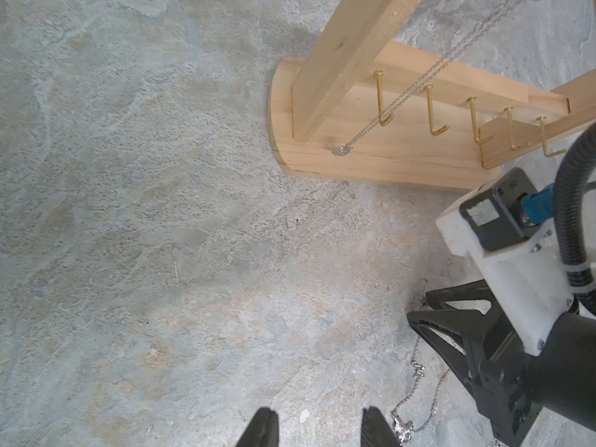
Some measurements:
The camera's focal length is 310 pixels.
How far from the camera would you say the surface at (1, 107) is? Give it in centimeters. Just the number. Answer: 19.3
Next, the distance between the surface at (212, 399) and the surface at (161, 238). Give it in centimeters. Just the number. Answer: 10.2
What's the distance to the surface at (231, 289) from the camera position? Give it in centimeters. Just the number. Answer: 21.8
